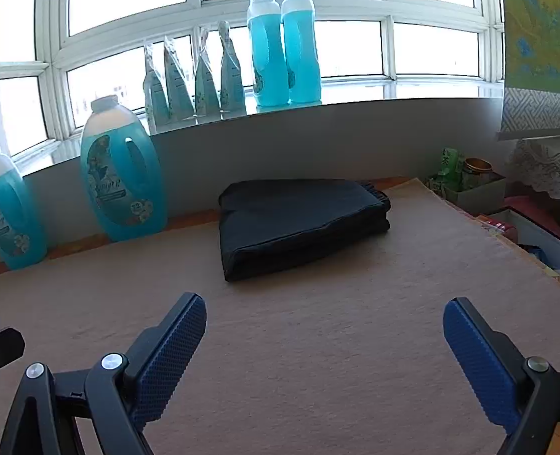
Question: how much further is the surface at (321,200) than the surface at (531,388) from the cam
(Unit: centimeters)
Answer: 44.9

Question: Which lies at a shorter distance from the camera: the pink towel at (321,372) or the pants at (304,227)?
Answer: pink towel

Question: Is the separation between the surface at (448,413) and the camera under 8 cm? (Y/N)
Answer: N

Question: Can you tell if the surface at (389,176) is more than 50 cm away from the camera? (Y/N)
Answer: Y

